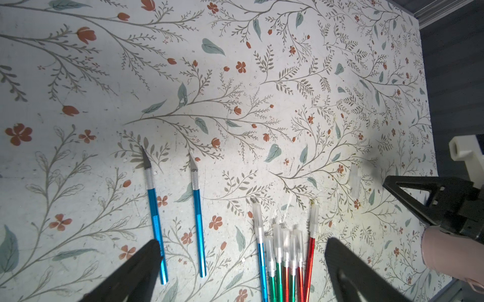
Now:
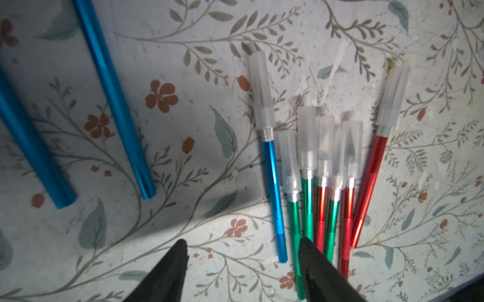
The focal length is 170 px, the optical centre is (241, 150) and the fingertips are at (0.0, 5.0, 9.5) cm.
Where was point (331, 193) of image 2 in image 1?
[291, 271]
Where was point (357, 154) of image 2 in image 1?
[301, 248]
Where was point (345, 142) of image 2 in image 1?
[295, 241]
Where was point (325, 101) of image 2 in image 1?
[285, 220]
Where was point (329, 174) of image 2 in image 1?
[289, 259]
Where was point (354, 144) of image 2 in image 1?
[299, 242]
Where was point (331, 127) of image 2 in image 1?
[288, 233]
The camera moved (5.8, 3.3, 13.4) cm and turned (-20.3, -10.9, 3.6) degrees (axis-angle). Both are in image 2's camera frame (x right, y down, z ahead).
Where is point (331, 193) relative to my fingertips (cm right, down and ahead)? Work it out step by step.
Match in image 1: (291, 271)
Lens distortion: small
With the camera's turn undone = (291, 271) rotated by (20.3, 10.9, -3.6) degrees = (323, 197)
Parallax in x = 323 - 331 = -8 px, too small to triangulate
Estimated depth ≈ 13.0 cm
Right of the camera ≈ 6.9 cm
Down from the camera ≈ 3.1 cm
Offset = (right, down, depth) - fingertips = (6.9, 3.1, 13.0) - (0.0, 5.0, 9.5) = (6.9, -1.9, 3.5) cm
Between the fingers? no
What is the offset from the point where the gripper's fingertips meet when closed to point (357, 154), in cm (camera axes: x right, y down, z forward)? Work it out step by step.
Match in image 1: (301, 248)
Lens distortion: small, but non-square pixels can throw off triangulation
Estimated depth ≈ 12.1 cm
Right of the camera = (x - centre x) × depth / focal length = (357 - 241) × 12.1 / 170 = 8.3 cm
Down from the camera = (y - centre y) × depth / focal length = (154 - 150) × 12.1 / 170 = 0.3 cm
Offset = (right, down, depth) - fingertips = (8.3, 0.3, 12.1) - (0.0, 5.0, 9.5) = (8.3, -4.7, 2.6) cm
Between the fingers? no
